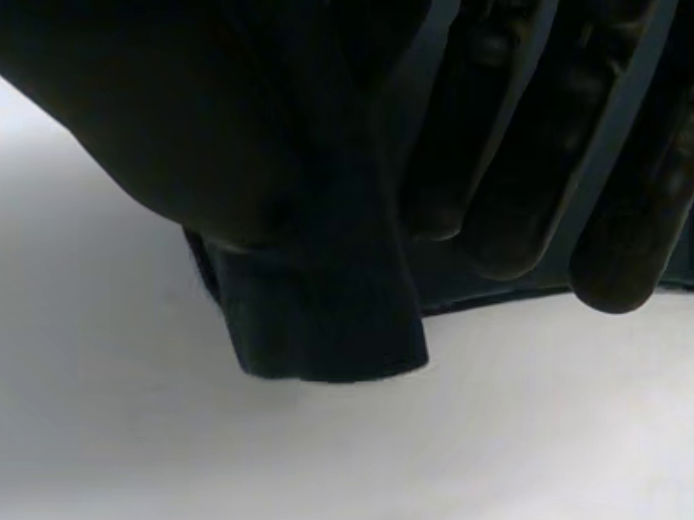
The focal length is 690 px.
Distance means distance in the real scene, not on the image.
The estimated distance from point [176, 399] to point [73, 260] is 50 mm.
Relative to the camera, point [26, 212] sits at a depth of 203 mm.
Point [73, 260] appears at a camera distance of 205 mm.
The distance from point [26, 212] to point [693, 371] is 251 mm.
Point [344, 432] and point [693, 371] differ in depth, and the closer of them is point [344, 432].
The camera is separated from point [124, 475] by 203 mm.
A string stretched from point [344, 432] to point [261, 468] would measure 28 mm.
